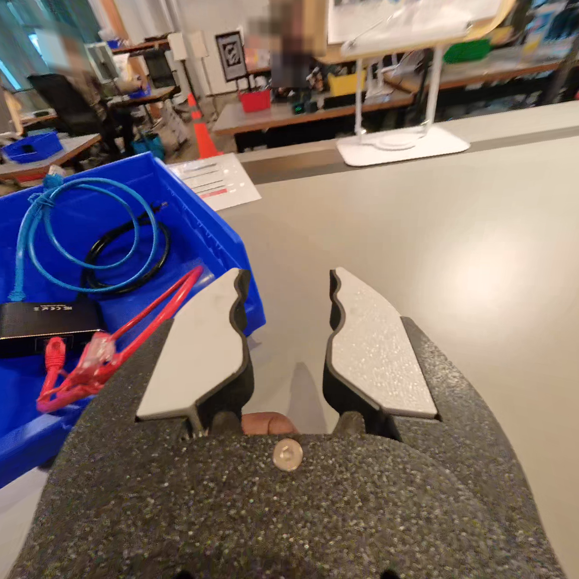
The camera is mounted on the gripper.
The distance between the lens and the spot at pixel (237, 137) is 162.6 cm.
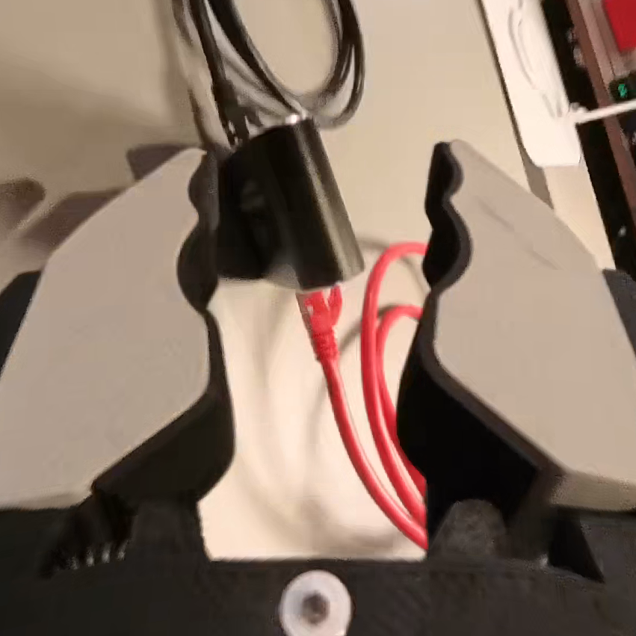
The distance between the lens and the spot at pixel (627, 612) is 5.6 cm.
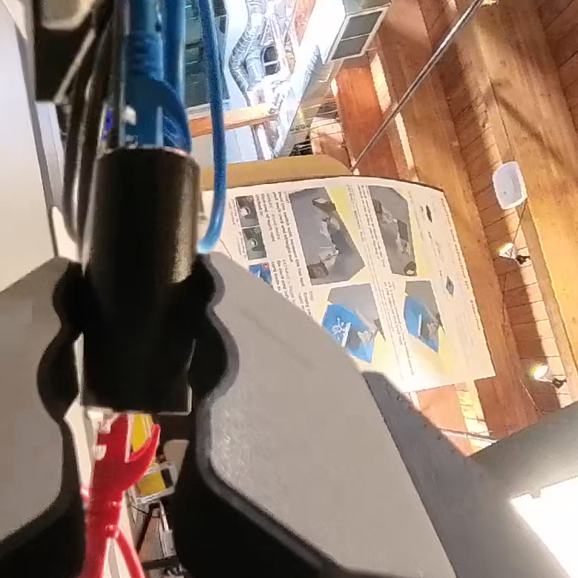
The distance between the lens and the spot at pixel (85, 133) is 14.2 cm.
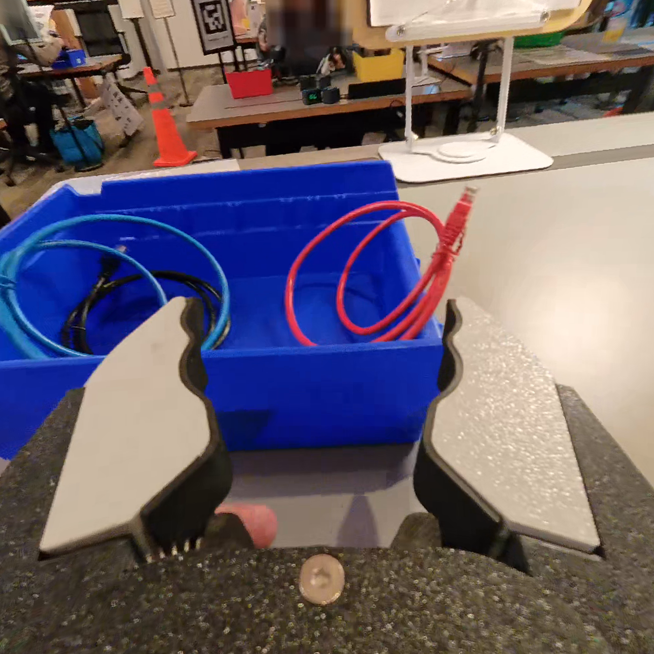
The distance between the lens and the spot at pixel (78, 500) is 6.3 cm.
